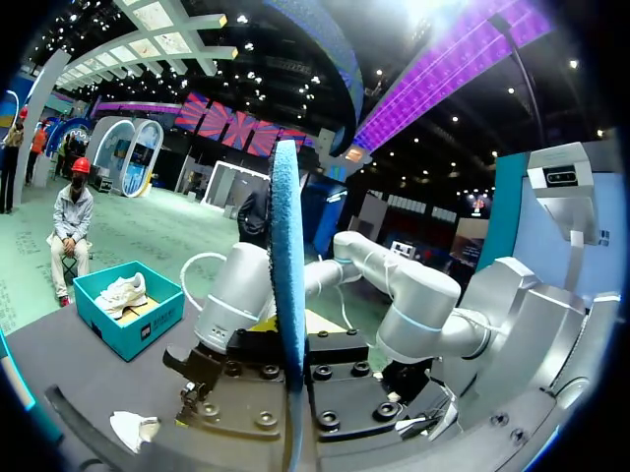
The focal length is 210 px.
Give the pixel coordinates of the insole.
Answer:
[287, 294]

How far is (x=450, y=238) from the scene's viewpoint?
482.6 cm

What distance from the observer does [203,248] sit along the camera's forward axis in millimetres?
3898

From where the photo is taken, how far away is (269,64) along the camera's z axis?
4004 mm

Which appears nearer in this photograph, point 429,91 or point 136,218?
point 429,91

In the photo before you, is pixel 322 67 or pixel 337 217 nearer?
pixel 322 67

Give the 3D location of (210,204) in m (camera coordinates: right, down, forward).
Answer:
(-3.503, -1.133, 6.923)

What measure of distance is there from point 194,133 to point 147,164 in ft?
7.767

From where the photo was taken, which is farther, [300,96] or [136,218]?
[300,96]

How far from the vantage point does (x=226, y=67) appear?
4258 mm

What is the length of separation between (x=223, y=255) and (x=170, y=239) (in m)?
1.192

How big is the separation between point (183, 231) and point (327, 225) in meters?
4.134

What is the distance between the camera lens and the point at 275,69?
13.696 feet

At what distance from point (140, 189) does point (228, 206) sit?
3261 mm

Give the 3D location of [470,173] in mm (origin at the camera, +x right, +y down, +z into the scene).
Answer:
(4921, -1867, 4666)

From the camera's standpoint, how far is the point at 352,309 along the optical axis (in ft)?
11.631

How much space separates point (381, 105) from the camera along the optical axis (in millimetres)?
3946

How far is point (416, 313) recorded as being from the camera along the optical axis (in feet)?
1.010
